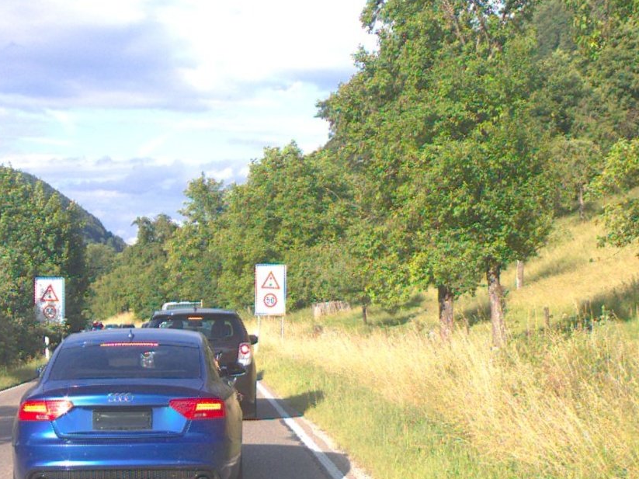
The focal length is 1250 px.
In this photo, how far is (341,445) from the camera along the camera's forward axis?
14.6 meters

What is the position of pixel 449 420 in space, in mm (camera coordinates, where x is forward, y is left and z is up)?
(14784, -1519, -2033)

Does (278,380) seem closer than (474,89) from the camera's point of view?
No

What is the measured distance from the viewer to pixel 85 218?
2431 inches

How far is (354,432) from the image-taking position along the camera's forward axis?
15.3 metres

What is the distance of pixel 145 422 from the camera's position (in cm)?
915

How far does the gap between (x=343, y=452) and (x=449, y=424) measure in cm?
158

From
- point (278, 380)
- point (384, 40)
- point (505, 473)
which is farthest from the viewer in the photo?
point (384, 40)

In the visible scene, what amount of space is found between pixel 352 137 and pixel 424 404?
1485 cm

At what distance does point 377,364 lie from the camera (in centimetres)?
2257

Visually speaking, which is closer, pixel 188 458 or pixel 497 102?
pixel 188 458

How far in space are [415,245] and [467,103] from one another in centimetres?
604

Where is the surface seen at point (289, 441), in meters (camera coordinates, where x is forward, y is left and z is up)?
(15.14, 0.37, -2.34)

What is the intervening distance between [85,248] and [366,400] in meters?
45.1

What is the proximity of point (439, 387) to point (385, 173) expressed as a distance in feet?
41.7

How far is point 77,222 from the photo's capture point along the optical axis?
204 feet

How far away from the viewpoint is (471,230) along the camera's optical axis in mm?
25774

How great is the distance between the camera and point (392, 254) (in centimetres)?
3050

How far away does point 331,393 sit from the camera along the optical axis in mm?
21322

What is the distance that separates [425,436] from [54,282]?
1667 inches

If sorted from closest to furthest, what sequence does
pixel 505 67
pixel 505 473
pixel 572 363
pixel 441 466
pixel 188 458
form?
pixel 188 458 < pixel 505 473 < pixel 441 466 < pixel 572 363 < pixel 505 67

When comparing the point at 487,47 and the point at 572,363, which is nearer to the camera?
the point at 572,363

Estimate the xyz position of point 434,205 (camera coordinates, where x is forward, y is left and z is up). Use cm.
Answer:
(2578, -232, 65)
